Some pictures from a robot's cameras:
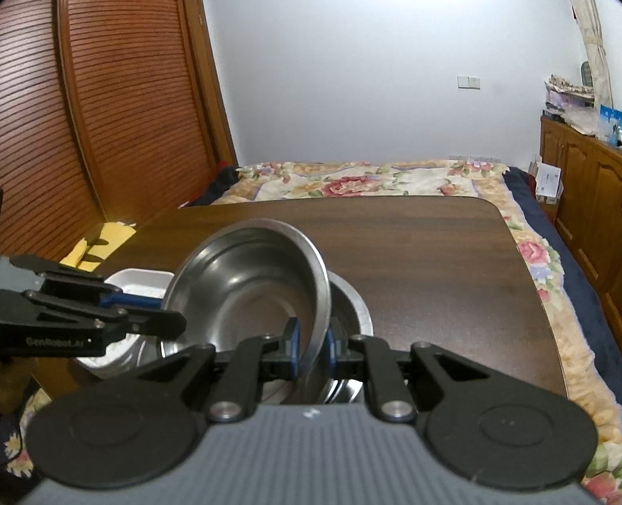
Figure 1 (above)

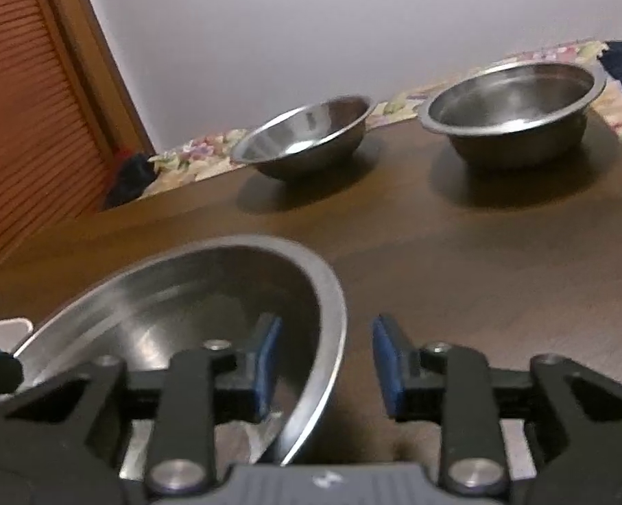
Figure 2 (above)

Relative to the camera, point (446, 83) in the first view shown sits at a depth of 1.6m.
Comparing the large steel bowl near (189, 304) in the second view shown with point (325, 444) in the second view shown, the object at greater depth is the large steel bowl near (189, 304) in the second view shown.
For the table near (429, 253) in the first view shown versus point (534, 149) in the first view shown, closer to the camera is the table near (429, 253) in the first view shown.
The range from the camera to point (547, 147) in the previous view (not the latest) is 1.4m.
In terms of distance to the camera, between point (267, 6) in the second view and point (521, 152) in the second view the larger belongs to point (267, 6) in the second view.
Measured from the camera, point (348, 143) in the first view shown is 2.1m away.
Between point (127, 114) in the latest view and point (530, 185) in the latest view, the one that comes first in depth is point (530, 185) in the latest view.
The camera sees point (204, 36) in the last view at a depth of 2.1m.
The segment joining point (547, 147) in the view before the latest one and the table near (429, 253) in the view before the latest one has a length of 2.0m.
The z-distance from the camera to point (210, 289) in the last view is 0.2m.
